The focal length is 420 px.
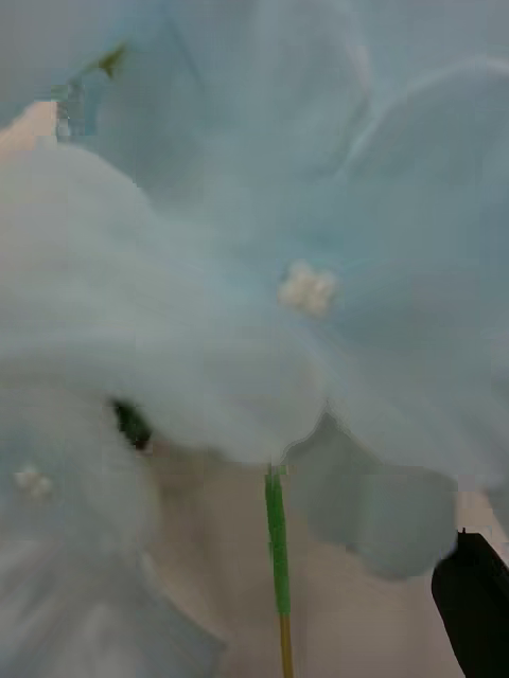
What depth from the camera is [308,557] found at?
134mm

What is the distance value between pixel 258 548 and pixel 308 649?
0.035 meters

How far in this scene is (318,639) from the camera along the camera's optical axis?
13.1 cm

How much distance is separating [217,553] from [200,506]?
0.60 inches

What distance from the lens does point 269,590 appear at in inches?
5.14

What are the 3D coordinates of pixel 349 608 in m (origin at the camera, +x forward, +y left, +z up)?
(0.134, -0.032, -0.088)

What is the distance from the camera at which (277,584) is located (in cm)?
13.1

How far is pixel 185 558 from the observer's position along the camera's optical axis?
0.128m

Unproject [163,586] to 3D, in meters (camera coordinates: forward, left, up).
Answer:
(0.126, 0.027, -0.076)

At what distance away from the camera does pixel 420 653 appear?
13.5 centimetres

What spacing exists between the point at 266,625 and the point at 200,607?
0.022 m

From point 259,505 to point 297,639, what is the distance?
0.043m

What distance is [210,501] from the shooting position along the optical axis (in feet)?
0.432

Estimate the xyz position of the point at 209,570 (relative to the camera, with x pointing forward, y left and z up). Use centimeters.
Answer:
(12.8, 1.3, -7.2)

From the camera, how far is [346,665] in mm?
131

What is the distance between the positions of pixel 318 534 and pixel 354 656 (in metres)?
0.039

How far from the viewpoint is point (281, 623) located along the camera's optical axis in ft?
0.422
